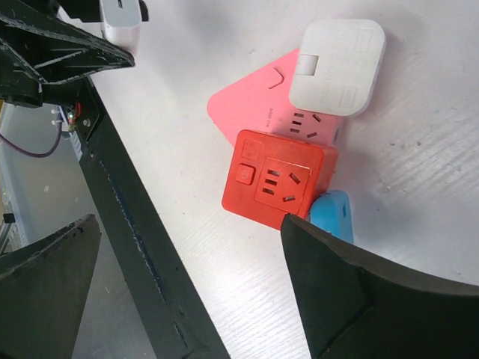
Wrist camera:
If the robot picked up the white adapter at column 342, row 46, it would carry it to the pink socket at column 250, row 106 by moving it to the left in the frame.
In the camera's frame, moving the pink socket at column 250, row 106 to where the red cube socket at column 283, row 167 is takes 0.9 cm to the right, 5.6 cm down and 7.0 cm back.
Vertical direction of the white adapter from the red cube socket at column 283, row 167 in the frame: up
